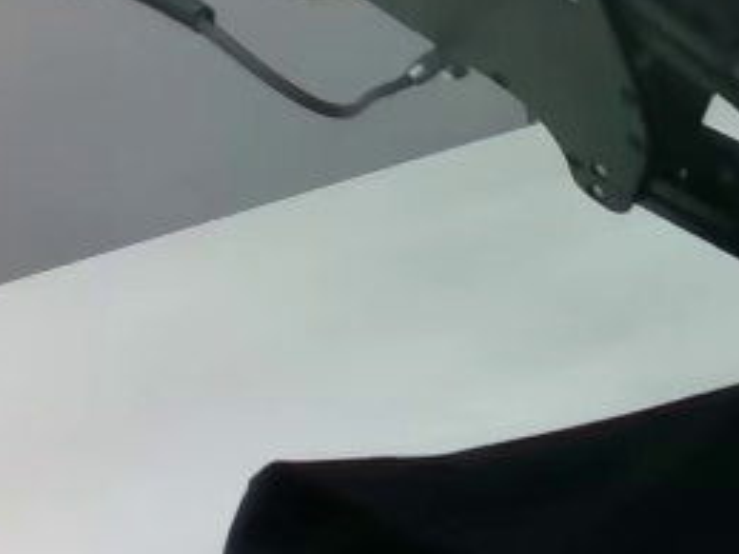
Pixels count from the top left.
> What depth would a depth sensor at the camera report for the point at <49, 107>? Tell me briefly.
Roughly 776 mm.
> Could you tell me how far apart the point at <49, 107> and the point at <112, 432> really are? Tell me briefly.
Roughly 250 mm.
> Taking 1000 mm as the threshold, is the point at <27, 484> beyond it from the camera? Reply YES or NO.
NO.
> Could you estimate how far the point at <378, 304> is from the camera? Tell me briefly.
I'd estimate 607 mm.
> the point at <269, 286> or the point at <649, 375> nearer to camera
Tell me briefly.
Looks like the point at <649, 375>.
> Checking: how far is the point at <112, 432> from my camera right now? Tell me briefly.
I'd estimate 566 mm.
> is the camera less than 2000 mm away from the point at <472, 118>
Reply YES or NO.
YES.
